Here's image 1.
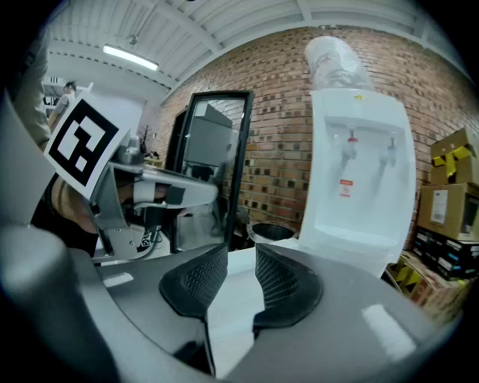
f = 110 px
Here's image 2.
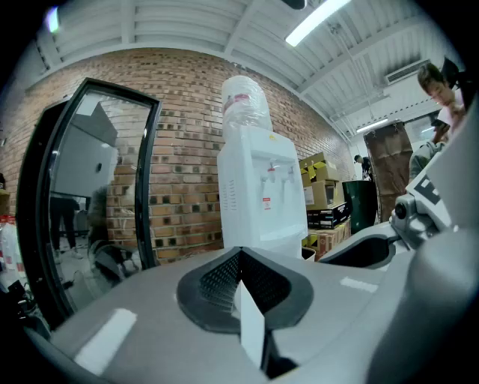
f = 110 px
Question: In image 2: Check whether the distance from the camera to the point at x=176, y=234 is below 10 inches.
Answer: Nope.

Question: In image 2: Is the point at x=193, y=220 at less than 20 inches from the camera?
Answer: Nope.

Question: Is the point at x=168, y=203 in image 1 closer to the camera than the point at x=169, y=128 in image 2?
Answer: Yep.

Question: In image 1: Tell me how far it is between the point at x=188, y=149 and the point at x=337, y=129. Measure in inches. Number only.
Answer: 26.0

